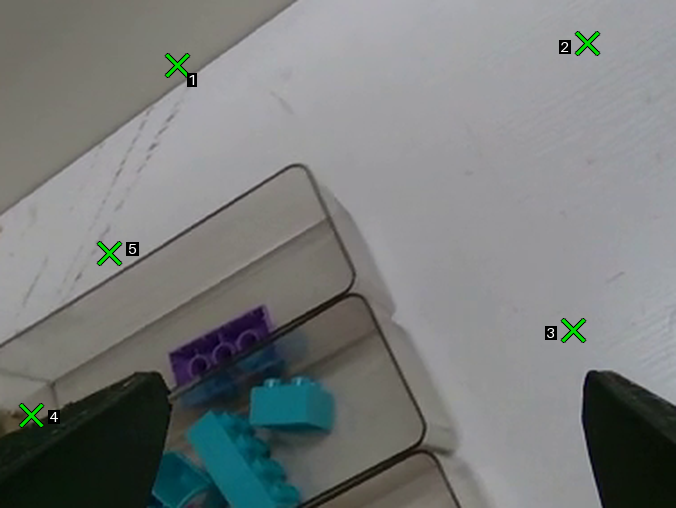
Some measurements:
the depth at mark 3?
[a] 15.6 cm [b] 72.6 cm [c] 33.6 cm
[c]
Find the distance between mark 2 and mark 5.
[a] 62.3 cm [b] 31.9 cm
[b]
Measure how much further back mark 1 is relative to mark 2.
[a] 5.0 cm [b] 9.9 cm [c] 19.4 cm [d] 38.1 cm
[b]
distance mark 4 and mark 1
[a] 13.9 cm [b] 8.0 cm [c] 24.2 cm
[c]
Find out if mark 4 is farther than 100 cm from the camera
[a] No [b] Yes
[a]
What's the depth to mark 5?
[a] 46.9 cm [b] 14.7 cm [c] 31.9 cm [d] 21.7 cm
[a]
